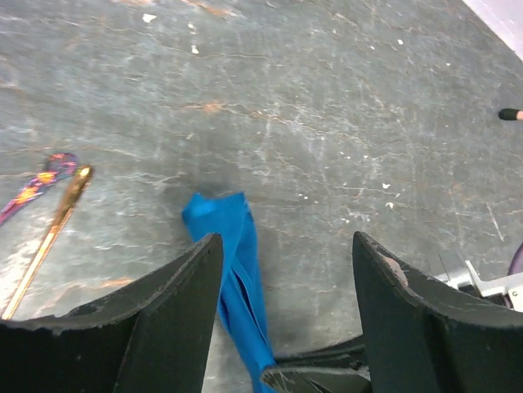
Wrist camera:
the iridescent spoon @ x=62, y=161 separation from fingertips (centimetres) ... 22.6
